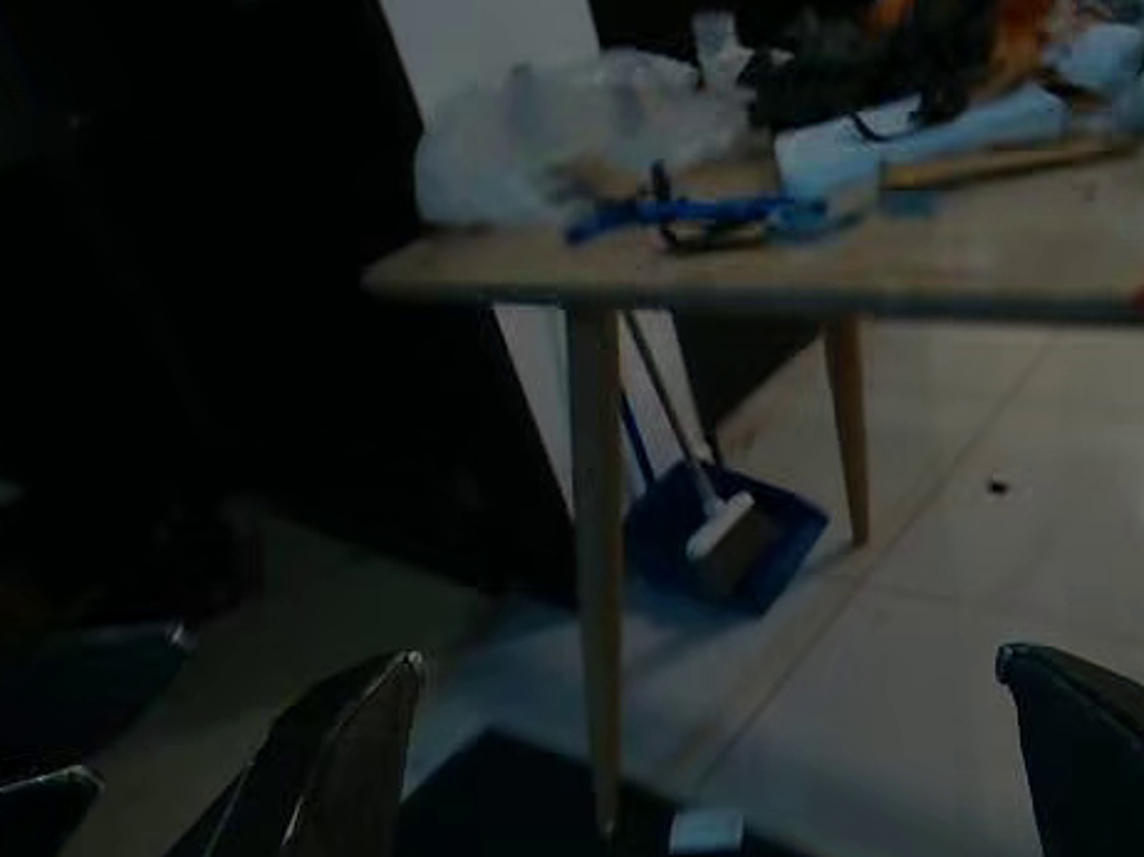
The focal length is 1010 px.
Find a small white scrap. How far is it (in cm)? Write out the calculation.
Location: (709, 828)
Endpoints: (669, 830), (744, 830)
Size in pixels = 744 - 669 = 75 px
Real size ≈ 8.7 cm
Distance = focal length × real size / size in pixels = 1010 × 8.7 / 75 = 117.2 cm
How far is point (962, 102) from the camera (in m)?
0.714
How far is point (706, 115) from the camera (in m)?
0.812
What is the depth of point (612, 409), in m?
0.932
